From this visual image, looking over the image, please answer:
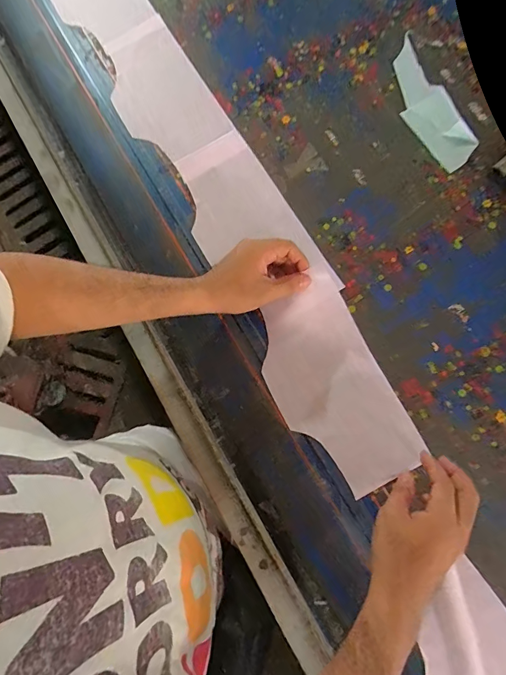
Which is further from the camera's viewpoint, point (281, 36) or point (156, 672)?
point (281, 36)

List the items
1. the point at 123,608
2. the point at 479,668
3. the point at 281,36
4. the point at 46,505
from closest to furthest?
the point at 46,505 → the point at 123,608 → the point at 479,668 → the point at 281,36

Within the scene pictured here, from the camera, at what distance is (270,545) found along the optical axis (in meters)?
0.476

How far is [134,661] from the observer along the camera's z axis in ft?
0.880

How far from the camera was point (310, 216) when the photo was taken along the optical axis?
21.98 inches

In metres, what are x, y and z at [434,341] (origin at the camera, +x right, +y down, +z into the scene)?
(0.236, 0.005, 0.514)

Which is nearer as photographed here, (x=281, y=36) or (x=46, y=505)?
(x=46, y=505)

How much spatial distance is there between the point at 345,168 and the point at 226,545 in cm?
56.1

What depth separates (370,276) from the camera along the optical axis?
538 millimetres

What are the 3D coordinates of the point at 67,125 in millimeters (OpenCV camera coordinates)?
(-306, -349, 655)

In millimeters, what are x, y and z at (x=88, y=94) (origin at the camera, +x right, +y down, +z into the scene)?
(-251, -370, 604)

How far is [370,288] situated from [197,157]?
0.317 meters

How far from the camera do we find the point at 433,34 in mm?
621

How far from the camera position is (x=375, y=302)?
0.531m

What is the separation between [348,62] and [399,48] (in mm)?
84

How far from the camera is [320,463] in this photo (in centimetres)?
49.3

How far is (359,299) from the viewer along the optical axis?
53.2cm

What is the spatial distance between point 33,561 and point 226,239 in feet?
1.385

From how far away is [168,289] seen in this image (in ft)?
1.446

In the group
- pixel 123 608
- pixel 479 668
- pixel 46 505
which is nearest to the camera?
pixel 46 505

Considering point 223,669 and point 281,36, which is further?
point 281,36

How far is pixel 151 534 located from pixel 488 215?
1.891ft

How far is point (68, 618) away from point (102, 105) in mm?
668
